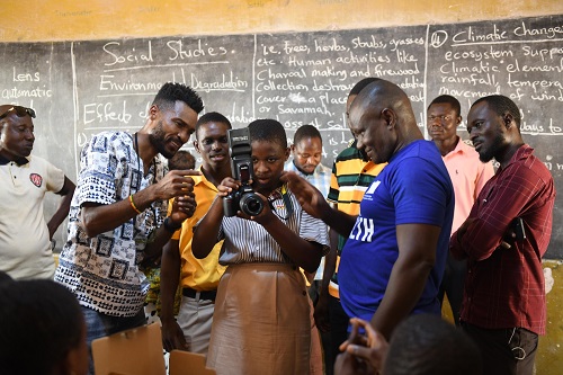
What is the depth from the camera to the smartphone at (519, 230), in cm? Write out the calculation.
Edges: (516, 217), (521, 240)
Actual size across the line of sight ≈ 9.2 cm
Size in the image = sqrt((521 - 516)^2 + (240 - 217)^2) = 24 px
Focal length ≈ 580 px
Depth = focal length * actual size / size in the image = 580 * 9.2 / 24 = 222.3 cm
